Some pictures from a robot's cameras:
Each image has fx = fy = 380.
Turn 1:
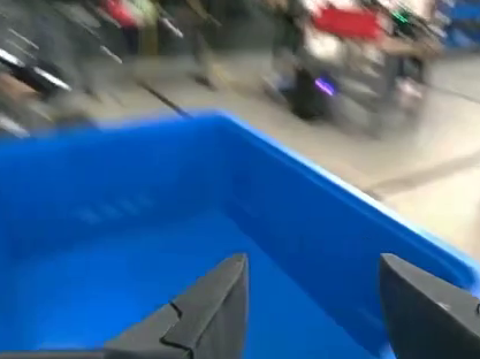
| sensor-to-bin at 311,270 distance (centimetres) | 55.1 |
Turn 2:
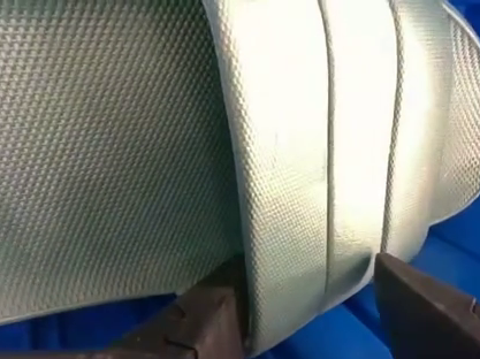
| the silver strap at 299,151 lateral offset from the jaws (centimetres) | left 0.7 |
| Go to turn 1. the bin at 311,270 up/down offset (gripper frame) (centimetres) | down 23.0 |
